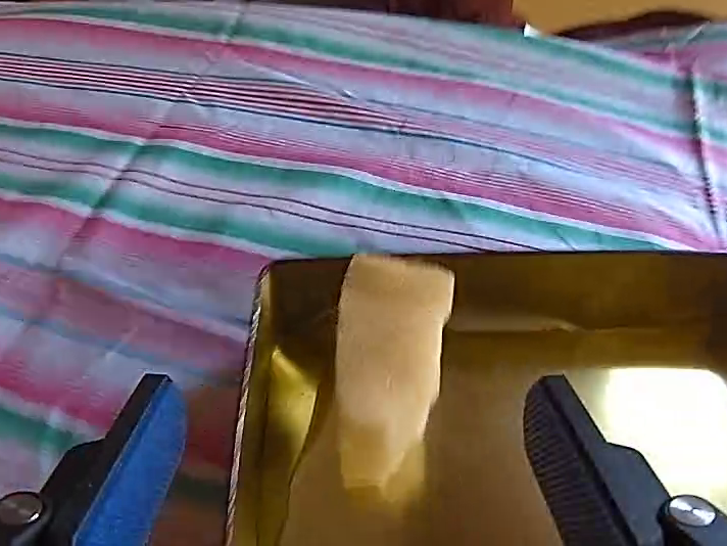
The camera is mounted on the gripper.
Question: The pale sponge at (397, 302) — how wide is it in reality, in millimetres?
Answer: 35 mm.

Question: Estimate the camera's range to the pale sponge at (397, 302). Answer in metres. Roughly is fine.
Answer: 0.21 m.

